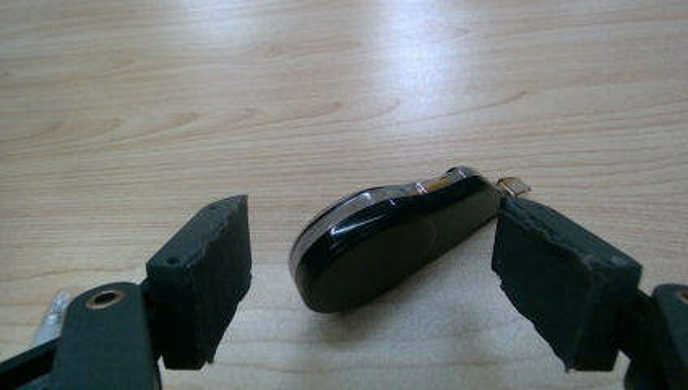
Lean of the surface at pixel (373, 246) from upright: 9°
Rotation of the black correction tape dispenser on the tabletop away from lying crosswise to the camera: 26°
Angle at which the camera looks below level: 55°
